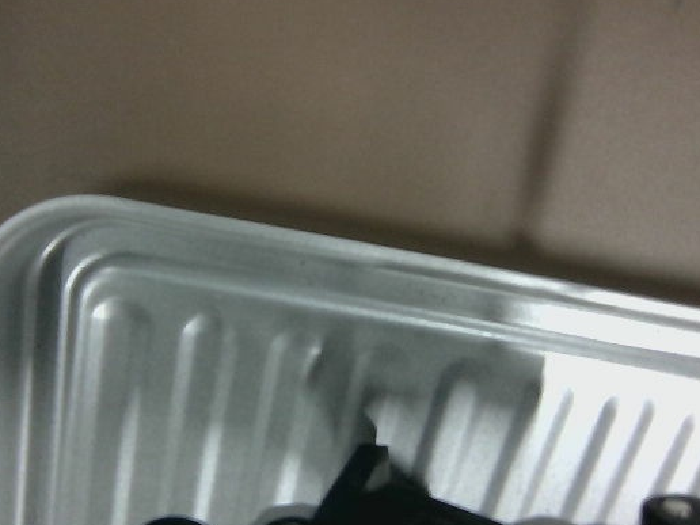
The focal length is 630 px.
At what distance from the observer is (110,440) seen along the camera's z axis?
0.149 metres

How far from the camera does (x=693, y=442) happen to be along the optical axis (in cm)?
15.3

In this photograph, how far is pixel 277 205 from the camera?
132mm

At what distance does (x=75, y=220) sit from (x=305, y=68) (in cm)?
5.8

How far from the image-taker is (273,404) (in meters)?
0.147

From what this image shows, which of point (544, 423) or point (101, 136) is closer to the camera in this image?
point (101, 136)

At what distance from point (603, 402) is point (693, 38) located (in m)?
0.080

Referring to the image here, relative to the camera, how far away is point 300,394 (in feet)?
0.480

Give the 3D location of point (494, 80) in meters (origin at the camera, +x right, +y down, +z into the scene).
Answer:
(0.029, -0.036, 0.127)

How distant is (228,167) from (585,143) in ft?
0.241

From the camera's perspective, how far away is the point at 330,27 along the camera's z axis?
122 mm

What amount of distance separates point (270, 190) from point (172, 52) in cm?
3.3

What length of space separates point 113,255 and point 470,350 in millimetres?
81

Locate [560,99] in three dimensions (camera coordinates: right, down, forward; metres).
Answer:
(0.042, -0.033, 0.128)

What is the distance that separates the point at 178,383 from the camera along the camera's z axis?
0.474ft

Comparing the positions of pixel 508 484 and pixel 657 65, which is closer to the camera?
pixel 657 65

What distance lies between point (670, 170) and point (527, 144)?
0.102ft

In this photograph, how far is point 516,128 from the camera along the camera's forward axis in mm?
129

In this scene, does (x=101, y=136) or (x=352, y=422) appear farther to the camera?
(x=352, y=422)

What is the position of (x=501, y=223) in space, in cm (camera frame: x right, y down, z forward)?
(3.2, -0.8, 13.5)

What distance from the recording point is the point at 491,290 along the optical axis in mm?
139
